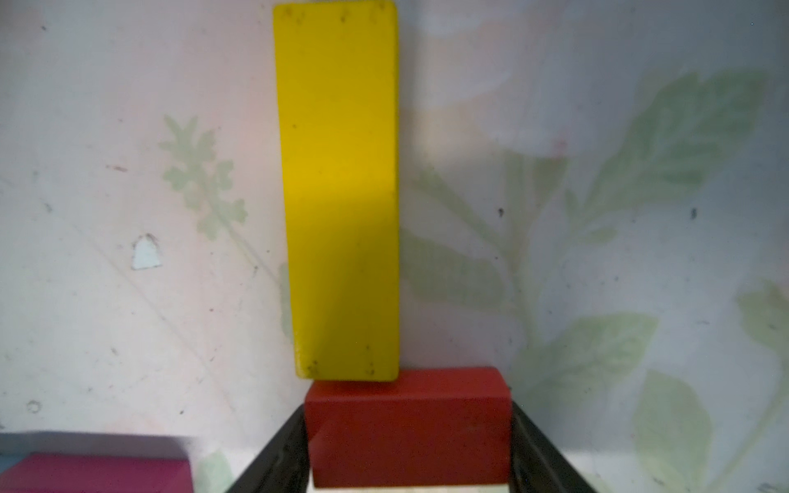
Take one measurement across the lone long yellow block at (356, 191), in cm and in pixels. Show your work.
Actual size ≈ 3.0 cm
Edge pixels: (283, 194), (398, 190)
Size in the image = √((398 - 283)² + (194 - 190)²) = 115 px
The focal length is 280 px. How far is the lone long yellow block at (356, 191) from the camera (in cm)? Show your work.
Depth = focal length × actual size / size in the image = 280 × 3.0 / 115 = 7.3 cm
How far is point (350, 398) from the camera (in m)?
0.08
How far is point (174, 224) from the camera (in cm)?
8.9
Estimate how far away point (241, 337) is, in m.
0.10
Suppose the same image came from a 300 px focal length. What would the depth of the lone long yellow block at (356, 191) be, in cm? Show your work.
Depth = focal length × actual size / size in the image = 300 × 3.0 / 115 = 7.8 cm
